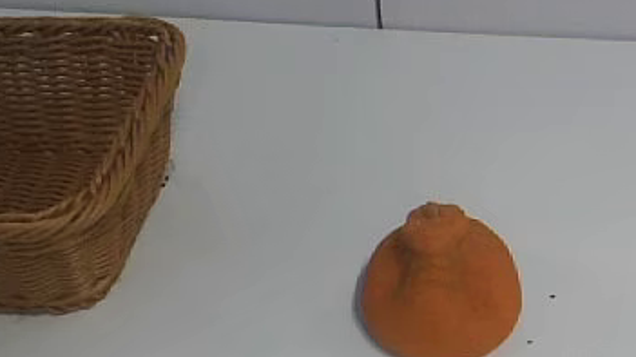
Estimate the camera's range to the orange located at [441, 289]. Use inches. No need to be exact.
The camera is 18 in from the orange located at [441, 289].

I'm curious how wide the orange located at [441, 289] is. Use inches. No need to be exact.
3 in wide.

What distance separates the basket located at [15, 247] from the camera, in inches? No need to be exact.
Roughly 17 in from the viewpoint.

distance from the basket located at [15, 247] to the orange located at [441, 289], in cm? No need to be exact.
20 cm or so.

